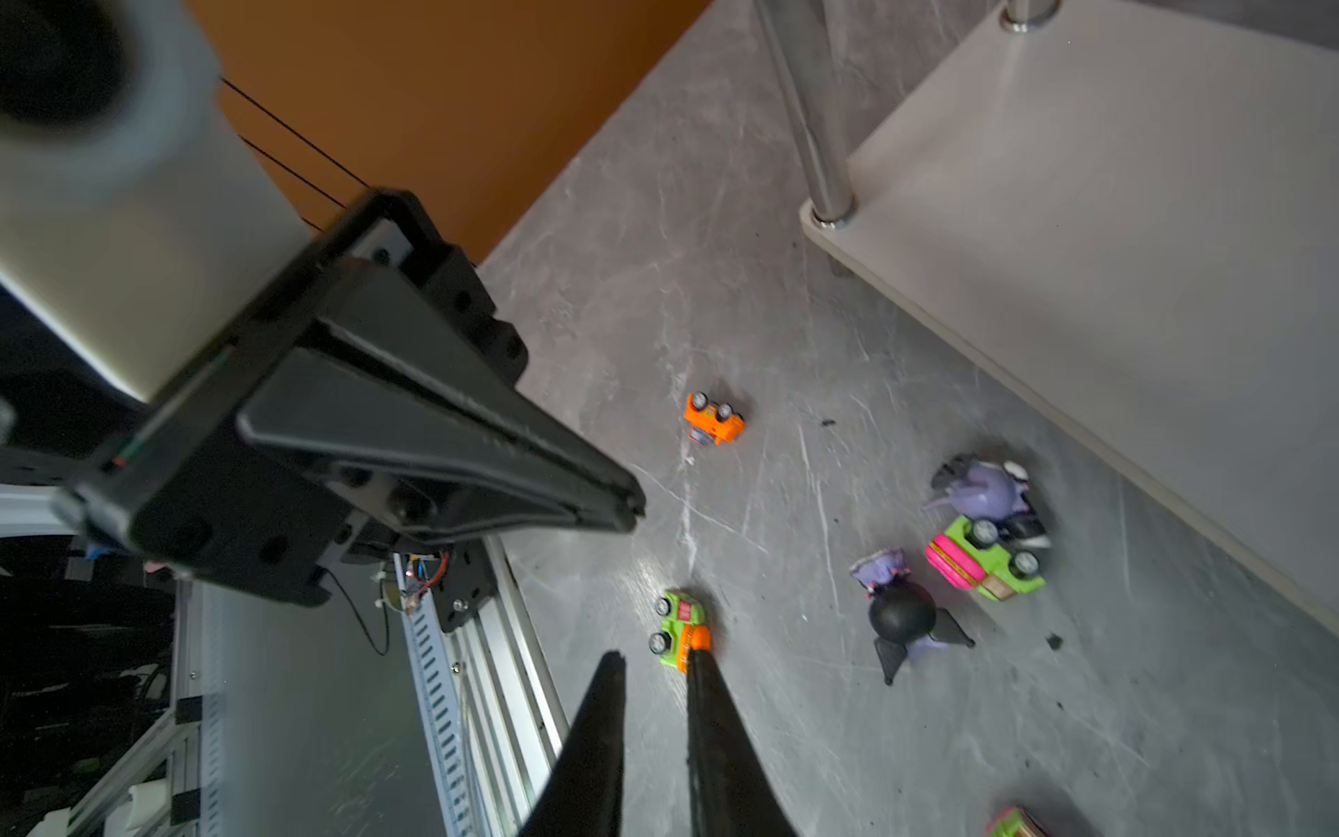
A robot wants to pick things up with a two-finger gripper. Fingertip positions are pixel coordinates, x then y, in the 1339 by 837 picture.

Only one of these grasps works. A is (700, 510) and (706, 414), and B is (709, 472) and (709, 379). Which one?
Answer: B

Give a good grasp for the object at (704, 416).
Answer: [[694, 454], [739, 397]]

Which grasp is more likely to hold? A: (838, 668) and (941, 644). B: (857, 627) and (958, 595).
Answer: B

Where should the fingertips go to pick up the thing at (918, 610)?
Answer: [[868, 544], [929, 676]]

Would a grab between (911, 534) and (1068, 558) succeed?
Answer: Yes

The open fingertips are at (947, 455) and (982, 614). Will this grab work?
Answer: Yes

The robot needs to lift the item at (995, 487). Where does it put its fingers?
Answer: [[911, 525], [1069, 534]]

